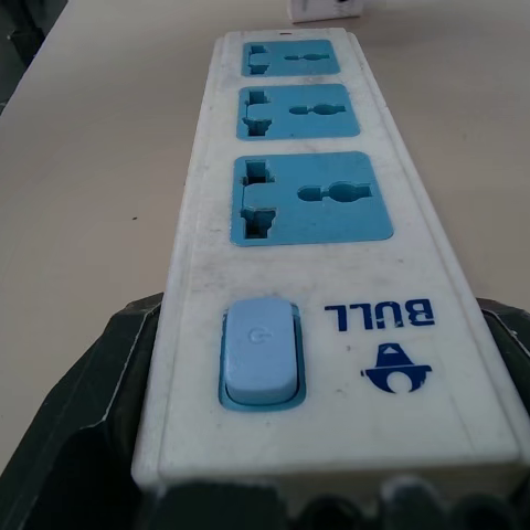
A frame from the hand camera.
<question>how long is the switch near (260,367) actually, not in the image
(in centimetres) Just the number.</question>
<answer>1.6</answer>
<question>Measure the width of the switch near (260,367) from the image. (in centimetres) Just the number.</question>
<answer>1.0</answer>
